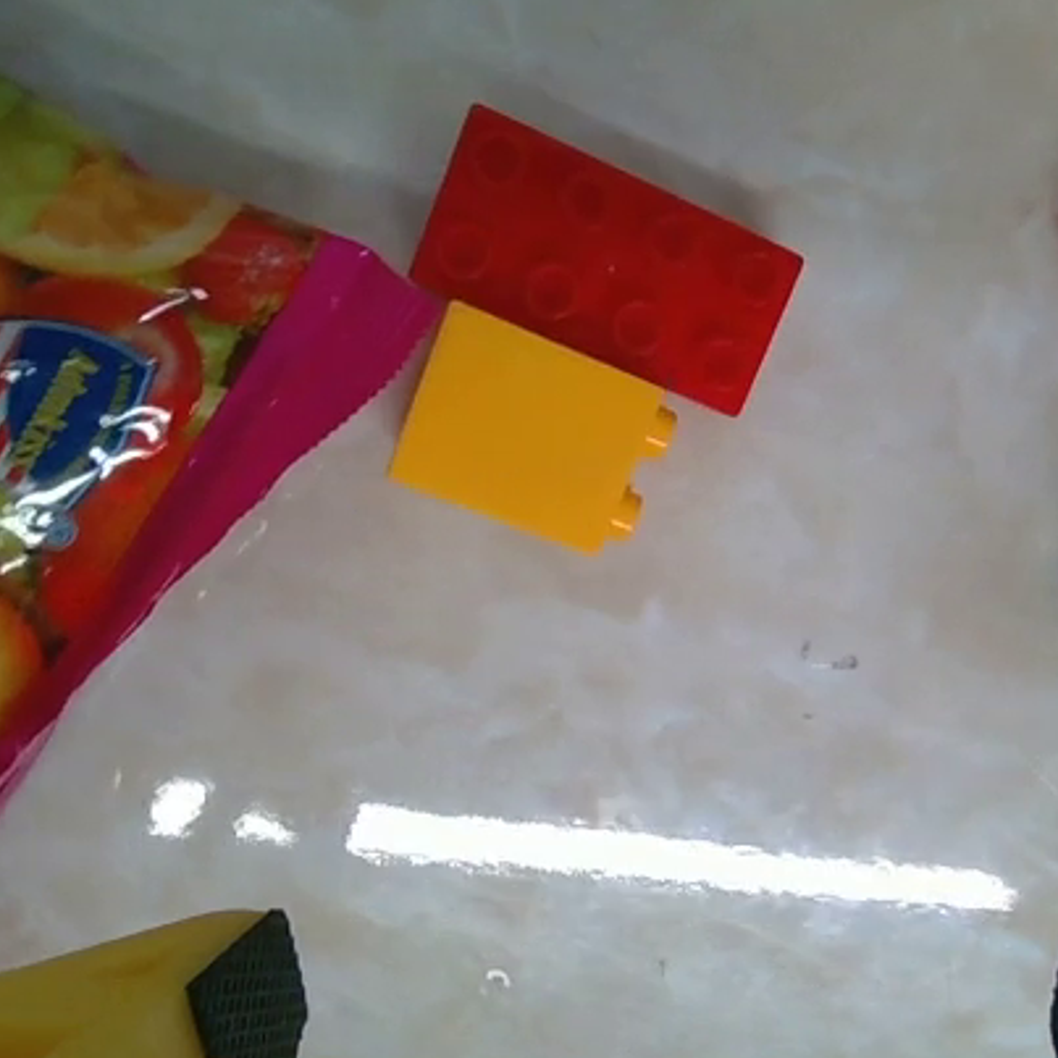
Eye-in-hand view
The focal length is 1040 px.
Is the width of the yellow brick seen at (531,429) too great for fingers that open to 2 centimeters? Yes.
To bring the red brick seen at (610,255) over to the yellow brick seen at (531,429), does the robot need to move it down or up in the image? Down.
